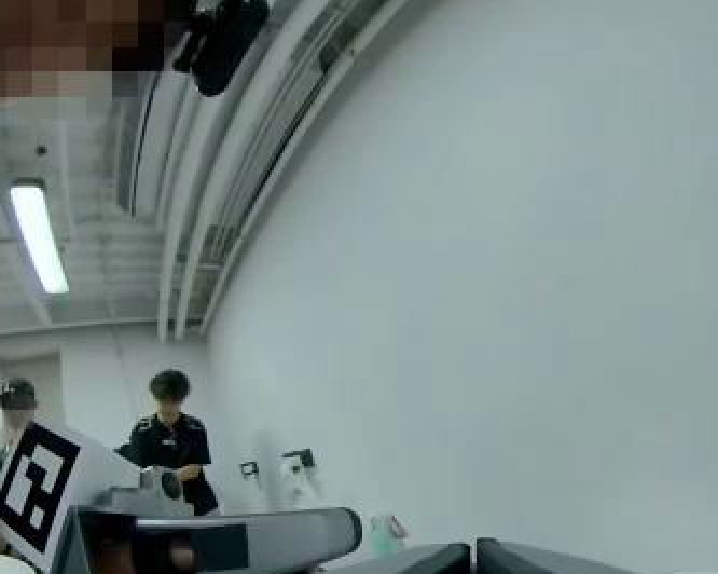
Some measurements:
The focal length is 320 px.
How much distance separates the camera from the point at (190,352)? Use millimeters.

About 4286 millimeters.

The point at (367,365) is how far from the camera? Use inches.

About 49.6 inches.

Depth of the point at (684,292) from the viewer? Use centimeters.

About 41.2 centimeters.

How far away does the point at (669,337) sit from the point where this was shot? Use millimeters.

About 424 millimeters.

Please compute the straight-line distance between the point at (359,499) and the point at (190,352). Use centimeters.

About 369.0 centimeters.

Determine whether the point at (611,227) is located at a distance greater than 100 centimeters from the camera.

Nope.

